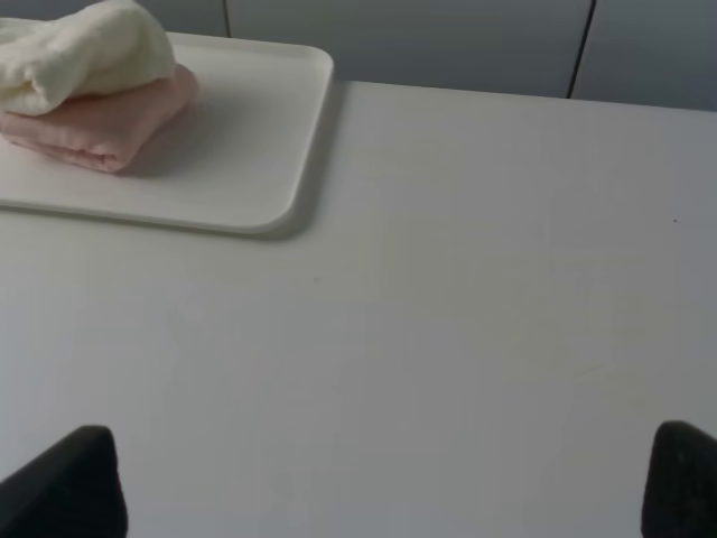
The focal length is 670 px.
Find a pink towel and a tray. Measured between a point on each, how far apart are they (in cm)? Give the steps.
Pink towel: pixel (108, 117), depth ≈ 53.0 cm
Tray: pixel (242, 167), depth ≈ 55.9 cm
Gap in the image plane ≈ 10.5 cm
Depth gap = 55.9 - 53.0 = 2.9 cm
Total distance = √(gap in the image plane² + depth gap²) = √(10.5² + 2.9²) = 10.9 cm
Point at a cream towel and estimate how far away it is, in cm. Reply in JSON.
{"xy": [85, 50], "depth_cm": 48.1}
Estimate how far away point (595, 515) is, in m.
0.376
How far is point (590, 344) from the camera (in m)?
0.451
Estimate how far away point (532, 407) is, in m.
0.419
